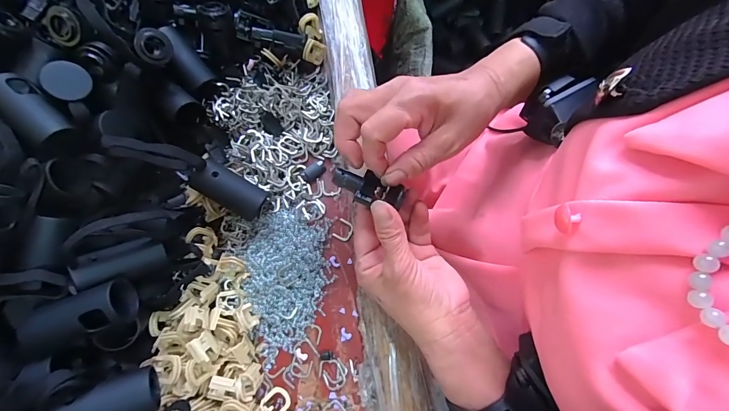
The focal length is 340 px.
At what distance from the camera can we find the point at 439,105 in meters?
0.23

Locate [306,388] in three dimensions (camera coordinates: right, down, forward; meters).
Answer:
(-0.053, 0.166, 0.313)

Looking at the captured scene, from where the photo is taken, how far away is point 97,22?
0.873 ft

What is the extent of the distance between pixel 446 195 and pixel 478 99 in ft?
0.61

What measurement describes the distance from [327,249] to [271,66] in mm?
193

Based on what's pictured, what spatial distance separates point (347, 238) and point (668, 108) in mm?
247

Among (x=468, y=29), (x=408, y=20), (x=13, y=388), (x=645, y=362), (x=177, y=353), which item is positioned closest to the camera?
(x=645, y=362)

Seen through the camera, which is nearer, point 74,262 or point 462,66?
point 74,262

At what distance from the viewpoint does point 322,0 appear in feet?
1.20

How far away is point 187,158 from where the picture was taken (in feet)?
0.91

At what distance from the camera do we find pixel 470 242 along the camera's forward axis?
12.11 inches

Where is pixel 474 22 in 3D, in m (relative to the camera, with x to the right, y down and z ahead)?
(0.199, -0.332, 0.626)

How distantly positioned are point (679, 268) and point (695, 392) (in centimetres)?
4.6

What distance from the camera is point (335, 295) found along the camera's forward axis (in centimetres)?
32.5

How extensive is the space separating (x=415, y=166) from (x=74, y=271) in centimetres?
25.2

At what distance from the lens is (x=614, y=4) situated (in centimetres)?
26.1

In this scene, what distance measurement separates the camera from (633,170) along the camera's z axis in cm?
15.3

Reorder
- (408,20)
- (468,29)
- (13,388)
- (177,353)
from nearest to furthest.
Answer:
(13,388)
(177,353)
(408,20)
(468,29)

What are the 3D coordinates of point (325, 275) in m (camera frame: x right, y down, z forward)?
(-0.037, 0.066, 0.326)

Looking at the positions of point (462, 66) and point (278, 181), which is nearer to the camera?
point (278, 181)

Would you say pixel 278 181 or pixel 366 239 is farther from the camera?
pixel 278 181

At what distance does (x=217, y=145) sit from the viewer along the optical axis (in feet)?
1.09

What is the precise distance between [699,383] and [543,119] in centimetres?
19.1
